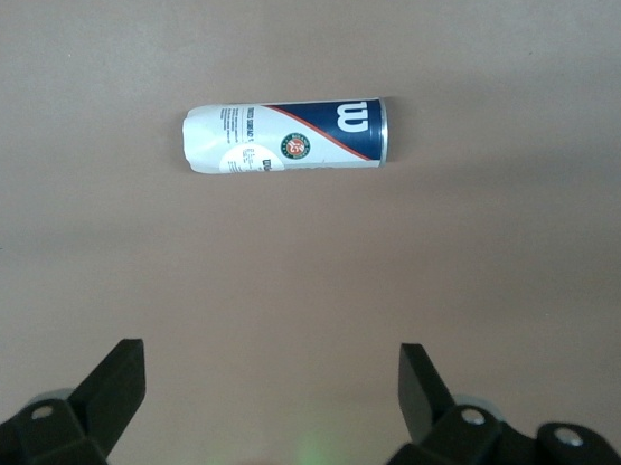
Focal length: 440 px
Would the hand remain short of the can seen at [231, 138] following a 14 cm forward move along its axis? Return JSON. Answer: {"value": true}
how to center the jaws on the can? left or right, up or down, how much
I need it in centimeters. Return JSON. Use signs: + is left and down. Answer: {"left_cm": 6.1, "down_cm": -10.5}
